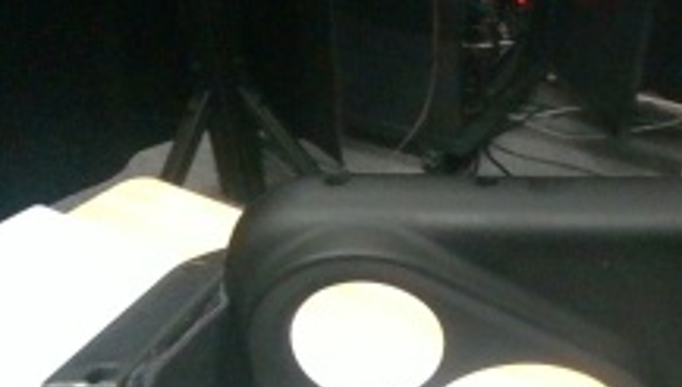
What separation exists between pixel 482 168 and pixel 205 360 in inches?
70.82

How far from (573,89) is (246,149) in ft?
3.05

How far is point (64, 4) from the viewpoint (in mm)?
1428

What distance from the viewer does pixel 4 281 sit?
536 millimetres

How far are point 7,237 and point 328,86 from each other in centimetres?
101.1

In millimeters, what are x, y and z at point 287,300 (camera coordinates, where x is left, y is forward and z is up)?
(6, 78, -12)

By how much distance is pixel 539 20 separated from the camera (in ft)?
6.51

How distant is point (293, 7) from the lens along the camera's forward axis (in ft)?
4.81

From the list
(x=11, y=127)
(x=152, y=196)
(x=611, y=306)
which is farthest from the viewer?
(x=11, y=127)

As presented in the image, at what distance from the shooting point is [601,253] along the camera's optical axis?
7.1 cm

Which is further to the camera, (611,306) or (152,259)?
(152,259)

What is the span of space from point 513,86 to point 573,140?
0.23m

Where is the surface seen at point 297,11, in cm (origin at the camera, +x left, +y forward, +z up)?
(8.1, 146.9, 37.0)

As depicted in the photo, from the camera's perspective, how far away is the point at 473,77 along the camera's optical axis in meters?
1.76

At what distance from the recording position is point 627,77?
1559 mm

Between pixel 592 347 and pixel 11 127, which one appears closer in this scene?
pixel 592 347

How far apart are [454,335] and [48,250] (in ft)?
1.77

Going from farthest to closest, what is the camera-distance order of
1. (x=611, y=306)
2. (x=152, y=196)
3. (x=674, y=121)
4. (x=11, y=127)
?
(x=674, y=121), (x=11, y=127), (x=152, y=196), (x=611, y=306)

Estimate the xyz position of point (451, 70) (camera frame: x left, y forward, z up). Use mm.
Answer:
(-255, 1565, 279)

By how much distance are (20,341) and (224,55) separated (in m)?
1.15

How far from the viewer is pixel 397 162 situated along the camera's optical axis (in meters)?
1.81

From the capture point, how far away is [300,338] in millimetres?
80

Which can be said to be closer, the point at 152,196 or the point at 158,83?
the point at 152,196
